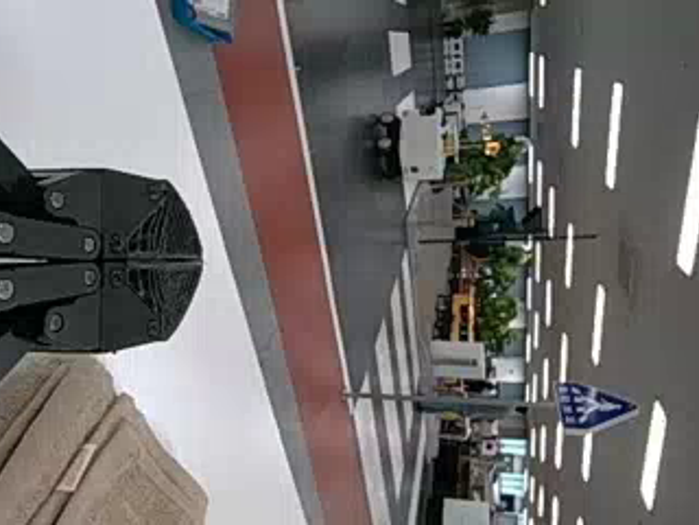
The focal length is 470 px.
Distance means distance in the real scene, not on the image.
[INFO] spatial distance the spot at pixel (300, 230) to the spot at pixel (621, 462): 17.2 ft
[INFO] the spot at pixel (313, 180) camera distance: 10.5 ft
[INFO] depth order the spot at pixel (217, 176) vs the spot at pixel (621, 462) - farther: the spot at pixel (621, 462)
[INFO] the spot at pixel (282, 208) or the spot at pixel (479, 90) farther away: the spot at pixel (479, 90)
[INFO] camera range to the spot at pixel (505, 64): 43.9 ft
